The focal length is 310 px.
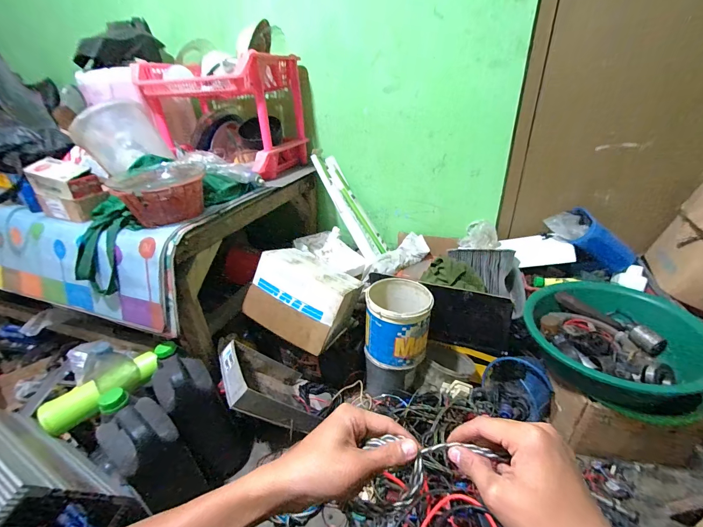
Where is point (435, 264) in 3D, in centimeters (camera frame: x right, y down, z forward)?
(27.5, 0.4, 101.3)

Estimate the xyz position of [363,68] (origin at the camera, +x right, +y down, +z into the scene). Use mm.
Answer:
(40, -649, 1035)

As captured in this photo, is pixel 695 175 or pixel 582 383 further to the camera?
pixel 695 175

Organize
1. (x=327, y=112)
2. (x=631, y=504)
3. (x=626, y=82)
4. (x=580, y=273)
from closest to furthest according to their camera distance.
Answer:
(x=631, y=504), (x=626, y=82), (x=580, y=273), (x=327, y=112)

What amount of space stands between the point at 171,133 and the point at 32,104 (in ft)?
2.325

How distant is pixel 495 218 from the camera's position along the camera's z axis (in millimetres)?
1130

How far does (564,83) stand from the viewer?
2.976 feet

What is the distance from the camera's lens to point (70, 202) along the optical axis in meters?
0.793

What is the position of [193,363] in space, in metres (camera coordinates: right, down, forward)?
(-0.397, 0.250, 0.783)

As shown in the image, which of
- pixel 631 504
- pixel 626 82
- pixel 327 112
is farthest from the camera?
pixel 327 112

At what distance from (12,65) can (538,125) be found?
6.585 ft

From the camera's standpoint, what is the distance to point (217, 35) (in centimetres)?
118.5

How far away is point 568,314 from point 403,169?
717 millimetres

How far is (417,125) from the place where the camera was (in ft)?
3.593

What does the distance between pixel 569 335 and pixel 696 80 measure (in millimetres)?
753

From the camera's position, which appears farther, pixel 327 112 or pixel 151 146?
pixel 327 112

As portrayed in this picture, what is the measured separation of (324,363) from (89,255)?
68.8 cm

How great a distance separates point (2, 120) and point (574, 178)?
218.4 centimetres

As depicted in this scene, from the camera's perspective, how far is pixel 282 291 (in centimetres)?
85.8

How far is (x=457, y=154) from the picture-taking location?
108.8cm

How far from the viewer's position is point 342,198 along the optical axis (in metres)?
1.157

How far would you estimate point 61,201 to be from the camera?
774 millimetres

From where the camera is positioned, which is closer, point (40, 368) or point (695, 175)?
point (695, 175)
